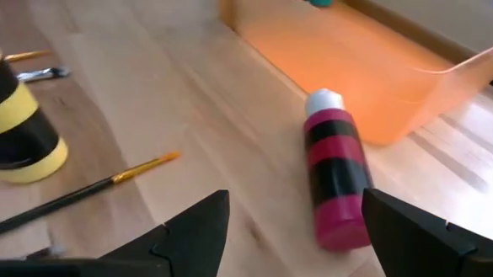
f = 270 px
fingertips to the yellow bottle at pixel column 32, row 146, full move in tool frame pls
Answer in centimetres. A rough figure will do. Digits only. Positive means right and down and forward.
(-13, -1, 3)
